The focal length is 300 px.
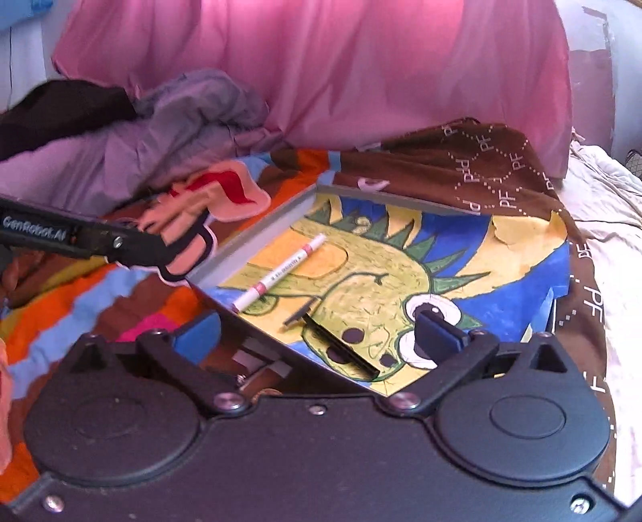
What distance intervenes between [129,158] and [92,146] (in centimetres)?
11.4

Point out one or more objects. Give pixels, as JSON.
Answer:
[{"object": "shallow grey-rimmed tray", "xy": [257, 237]}, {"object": "black razor", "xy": [333, 341]}, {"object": "pink-and-white marker", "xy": [281, 271]}]

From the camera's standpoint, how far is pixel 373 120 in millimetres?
536

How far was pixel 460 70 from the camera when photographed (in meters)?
0.449

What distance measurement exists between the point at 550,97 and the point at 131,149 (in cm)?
87.6

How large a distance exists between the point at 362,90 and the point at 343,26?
0.524 feet

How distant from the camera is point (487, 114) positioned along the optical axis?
464 mm

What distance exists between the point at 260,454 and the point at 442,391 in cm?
4.3

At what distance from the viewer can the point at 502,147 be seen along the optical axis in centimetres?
40.4

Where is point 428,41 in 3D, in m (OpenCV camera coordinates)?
(0.208, -0.399, 0.447)

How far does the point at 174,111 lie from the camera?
0.568 metres

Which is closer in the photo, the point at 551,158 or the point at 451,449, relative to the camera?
the point at 451,449

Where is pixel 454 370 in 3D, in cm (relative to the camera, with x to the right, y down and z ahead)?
(3.5, 3.1, 6.8)

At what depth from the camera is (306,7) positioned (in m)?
0.473

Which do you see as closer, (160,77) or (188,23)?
(188,23)

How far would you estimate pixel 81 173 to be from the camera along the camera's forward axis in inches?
20.68

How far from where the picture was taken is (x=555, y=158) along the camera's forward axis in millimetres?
376
